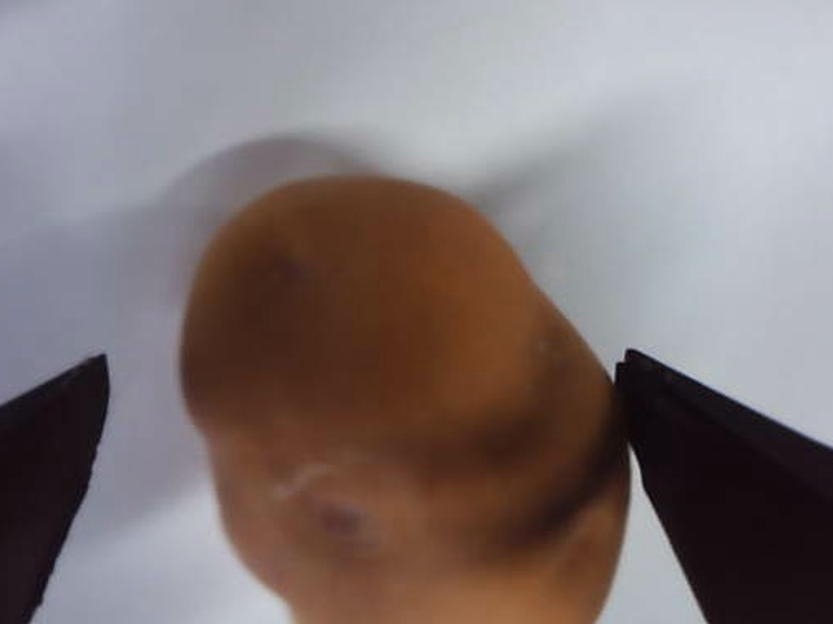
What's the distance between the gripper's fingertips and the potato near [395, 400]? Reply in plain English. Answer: Measured from the fingertips, the potato near [395, 400] is 32 mm away.
